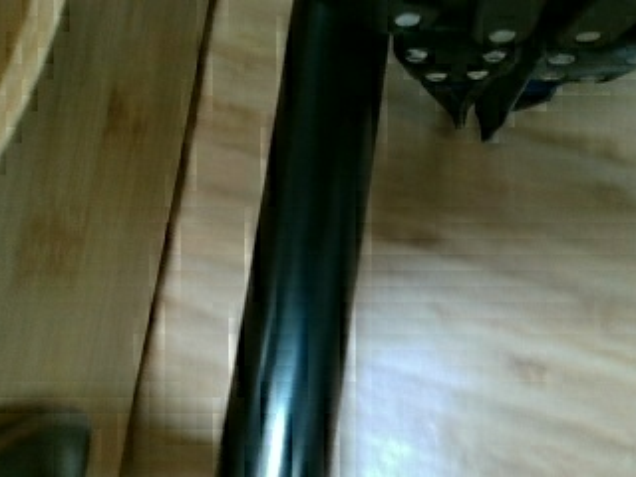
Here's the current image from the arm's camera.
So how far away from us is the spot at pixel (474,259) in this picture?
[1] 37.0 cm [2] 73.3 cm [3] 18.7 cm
3
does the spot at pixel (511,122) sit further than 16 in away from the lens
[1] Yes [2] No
2
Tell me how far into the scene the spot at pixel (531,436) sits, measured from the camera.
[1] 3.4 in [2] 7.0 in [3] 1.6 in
2
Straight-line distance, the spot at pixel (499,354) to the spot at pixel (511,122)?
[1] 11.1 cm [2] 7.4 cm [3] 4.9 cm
2
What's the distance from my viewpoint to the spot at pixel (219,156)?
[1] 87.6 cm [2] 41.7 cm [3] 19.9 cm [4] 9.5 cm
3
